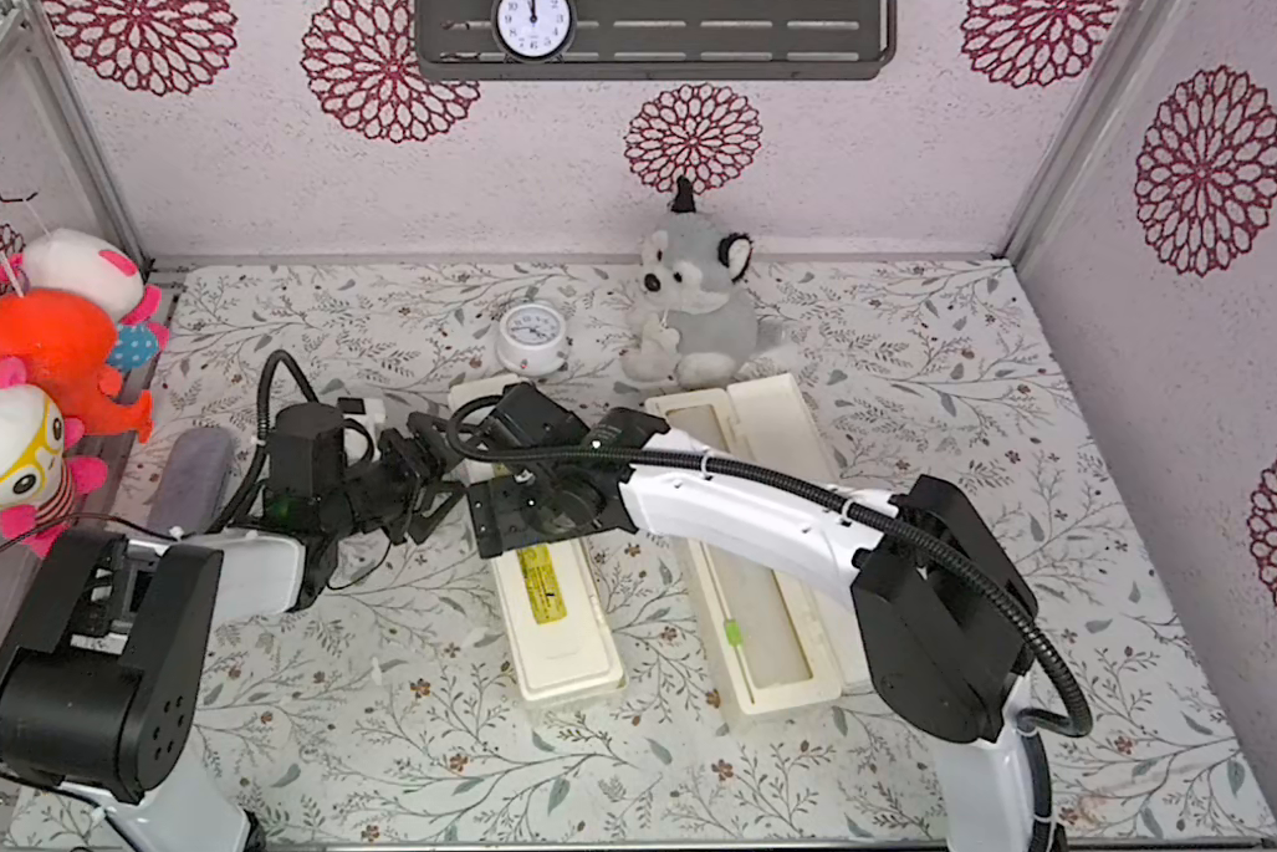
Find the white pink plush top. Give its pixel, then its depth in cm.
(86, 265), 96.5 cm
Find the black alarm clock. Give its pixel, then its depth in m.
(531, 4), 0.911 m
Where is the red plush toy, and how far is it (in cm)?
(61, 340), 89.0 cm
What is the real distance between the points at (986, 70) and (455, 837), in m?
0.995
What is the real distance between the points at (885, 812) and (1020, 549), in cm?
32.5
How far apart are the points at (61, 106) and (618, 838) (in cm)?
96.2
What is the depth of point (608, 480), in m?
0.640
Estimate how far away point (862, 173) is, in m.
1.186
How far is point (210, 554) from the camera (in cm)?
51.7
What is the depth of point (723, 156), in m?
1.177
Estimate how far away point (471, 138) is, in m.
1.144
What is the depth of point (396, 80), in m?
1.079
